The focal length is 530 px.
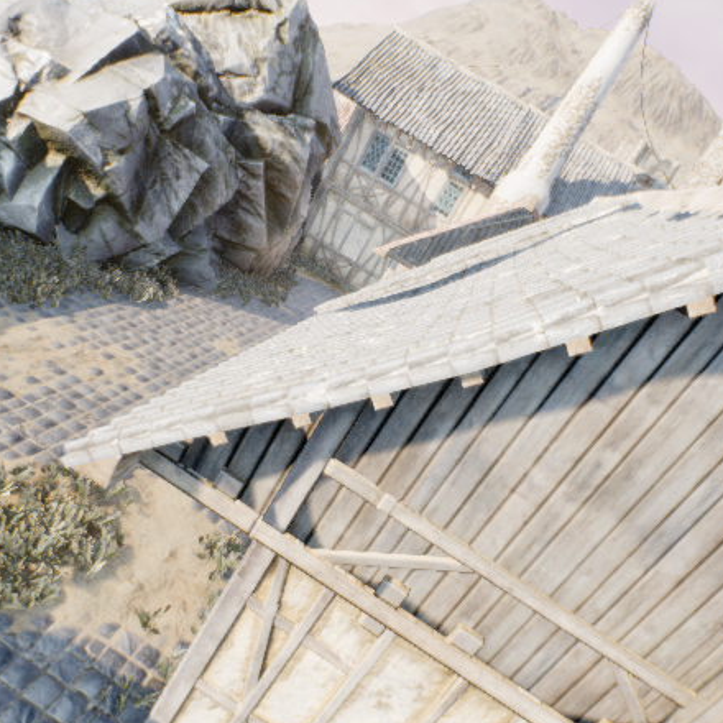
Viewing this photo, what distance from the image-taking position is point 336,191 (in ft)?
62.7

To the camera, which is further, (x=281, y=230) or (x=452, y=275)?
(x=281, y=230)

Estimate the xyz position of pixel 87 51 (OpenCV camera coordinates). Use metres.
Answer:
(-5.67, -6.45, 11.09)

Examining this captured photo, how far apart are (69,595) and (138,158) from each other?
9.12m

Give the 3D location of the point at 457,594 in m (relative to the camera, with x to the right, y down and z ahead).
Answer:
(0.53, 1.26, 2.85)

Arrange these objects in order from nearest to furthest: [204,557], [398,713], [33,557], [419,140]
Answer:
[398,713]
[33,557]
[204,557]
[419,140]

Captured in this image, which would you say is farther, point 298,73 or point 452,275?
point 298,73

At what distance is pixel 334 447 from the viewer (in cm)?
276

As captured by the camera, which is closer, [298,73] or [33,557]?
[33,557]

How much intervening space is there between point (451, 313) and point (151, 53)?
38.0 feet

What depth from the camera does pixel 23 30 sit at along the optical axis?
1109 cm

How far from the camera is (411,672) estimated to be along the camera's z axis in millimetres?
3302

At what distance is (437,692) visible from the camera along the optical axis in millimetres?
3292

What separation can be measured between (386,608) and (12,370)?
702 centimetres

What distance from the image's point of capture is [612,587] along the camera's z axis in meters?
2.61

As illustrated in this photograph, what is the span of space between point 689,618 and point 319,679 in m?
2.28

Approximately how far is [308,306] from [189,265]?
13.4 ft

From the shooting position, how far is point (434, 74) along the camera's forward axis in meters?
19.2

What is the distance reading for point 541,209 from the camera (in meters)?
16.7

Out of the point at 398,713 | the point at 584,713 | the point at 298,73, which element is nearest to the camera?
the point at 584,713

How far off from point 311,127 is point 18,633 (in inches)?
525

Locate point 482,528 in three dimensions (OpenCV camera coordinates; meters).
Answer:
(0.63, 0.86, 2.71)

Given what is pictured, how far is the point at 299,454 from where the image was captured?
2.86 m
